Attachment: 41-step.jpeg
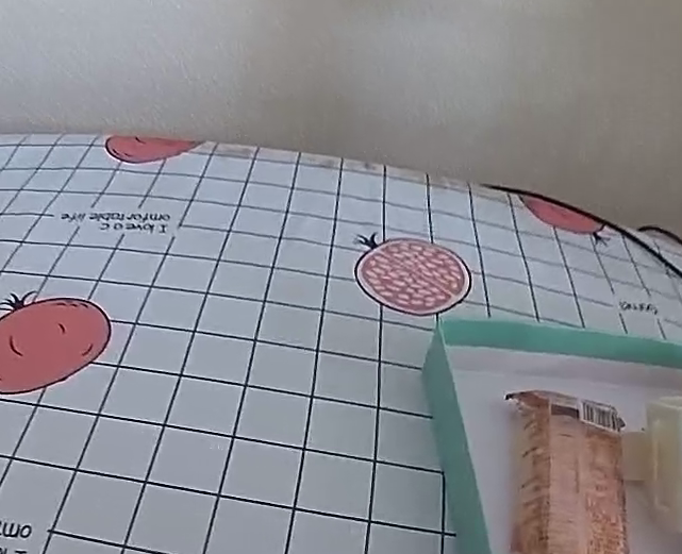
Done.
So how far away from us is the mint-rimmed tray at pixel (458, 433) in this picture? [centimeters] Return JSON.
{"estimate_cm": 24.5}
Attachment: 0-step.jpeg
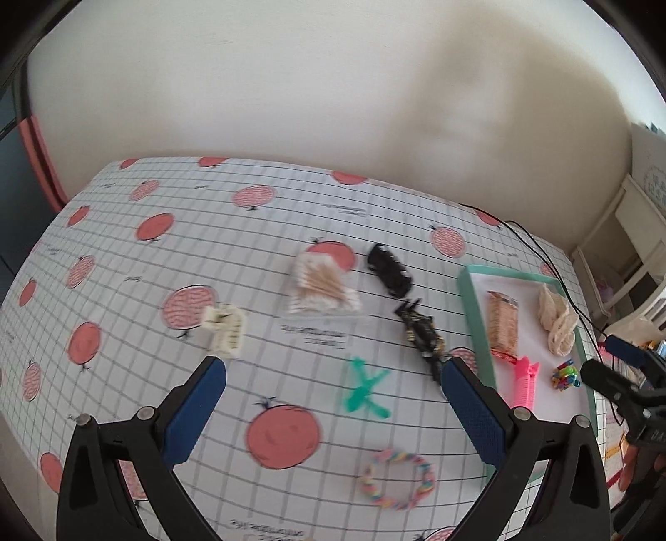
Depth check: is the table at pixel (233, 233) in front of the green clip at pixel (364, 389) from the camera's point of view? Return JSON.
{"estimate": false}
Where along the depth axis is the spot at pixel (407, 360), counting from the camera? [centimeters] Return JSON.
{"estimate_cm": 26.2}
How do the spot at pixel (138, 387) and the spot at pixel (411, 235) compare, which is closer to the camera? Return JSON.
{"estimate": "spot at pixel (138, 387)"}
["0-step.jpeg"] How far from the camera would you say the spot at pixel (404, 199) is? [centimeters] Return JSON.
{"estimate_cm": 42.7}
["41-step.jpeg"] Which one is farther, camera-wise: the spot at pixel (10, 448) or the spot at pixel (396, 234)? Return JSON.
{"estimate": "spot at pixel (396, 234)"}
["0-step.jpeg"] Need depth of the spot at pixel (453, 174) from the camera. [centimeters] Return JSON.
{"estimate_cm": 46.4}
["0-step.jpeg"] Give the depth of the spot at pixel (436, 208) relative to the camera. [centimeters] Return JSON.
{"estimate_cm": 42.5}
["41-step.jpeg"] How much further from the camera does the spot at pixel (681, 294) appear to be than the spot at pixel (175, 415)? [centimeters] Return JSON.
{"estimate_cm": 14.8}
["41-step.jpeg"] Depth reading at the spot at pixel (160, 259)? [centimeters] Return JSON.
{"estimate_cm": 34.9}
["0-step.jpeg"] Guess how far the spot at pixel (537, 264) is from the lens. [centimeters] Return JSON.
{"estimate_cm": 38.6}
